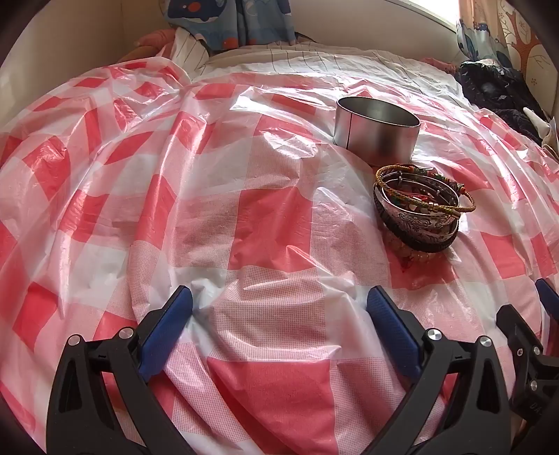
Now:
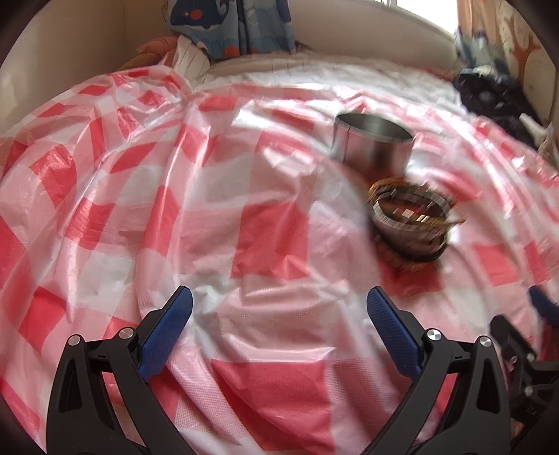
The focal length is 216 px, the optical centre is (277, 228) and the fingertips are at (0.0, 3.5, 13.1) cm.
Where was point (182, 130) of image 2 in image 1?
[178, 118]
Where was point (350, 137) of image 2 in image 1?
[353, 121]
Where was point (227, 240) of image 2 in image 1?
[224, 229]
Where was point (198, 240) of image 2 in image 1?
[194, 229]
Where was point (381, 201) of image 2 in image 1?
[387, 187]
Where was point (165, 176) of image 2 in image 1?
[160, 164]
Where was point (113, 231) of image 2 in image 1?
[107, 223]
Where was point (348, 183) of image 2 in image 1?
[352, 168]
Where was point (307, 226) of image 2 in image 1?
[310, 213]
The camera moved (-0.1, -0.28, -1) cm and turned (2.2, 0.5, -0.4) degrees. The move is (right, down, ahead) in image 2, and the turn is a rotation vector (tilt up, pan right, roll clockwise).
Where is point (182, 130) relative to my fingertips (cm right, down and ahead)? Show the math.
In image 1: (178, 118)
Lens distortion: too large to triangulate
Depth ~ 20.7 cm
Right of the camera ~ -10.7 cm
Down from the camera ~ -11.0 cm
Offset = (right, down, depth) - fingertips = (-10.7, -11.0, 20.7) - (0.0, 3.5, 13.1) = (-10.7, -14.5, 7.6) cm
Is that point where the fingertips would close? no
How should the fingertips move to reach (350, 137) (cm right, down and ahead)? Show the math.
In image 1: (353, 121)
Lens distortion: too large to triangulate
Depth ~ 19.8 cm
Right of the camera ~ 7.5 cm
Down from the camera ~ -9.3 cm
Offset = (right, down, depth) - fingertips = (7.5, -9.3, 19.8) - (0.0, 3.5, 13.1) = (7.5, -12.8, 6.7) cm
Is that point where the fingertips would close? no
